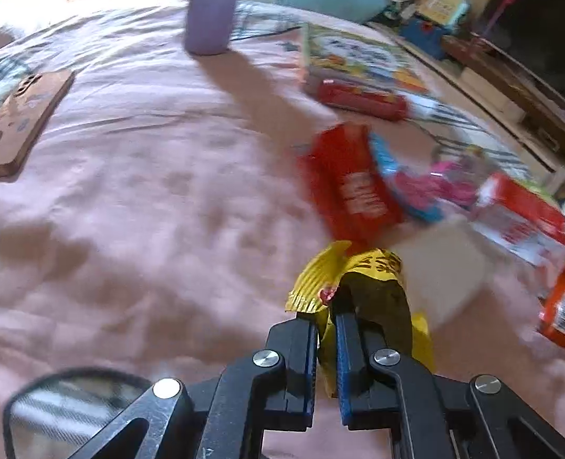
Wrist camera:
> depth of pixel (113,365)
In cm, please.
About 13.0 centimetres from the camera.
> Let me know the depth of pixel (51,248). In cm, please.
About 15.5 centimetres from the camera.
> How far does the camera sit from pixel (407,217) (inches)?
Around 8.8 inches.
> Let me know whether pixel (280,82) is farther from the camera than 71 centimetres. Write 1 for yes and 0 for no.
0
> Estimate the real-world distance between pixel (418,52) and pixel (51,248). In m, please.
Roughly 1.518 metres in a straight line.
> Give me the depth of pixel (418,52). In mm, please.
Depth: 1208 millimetres.
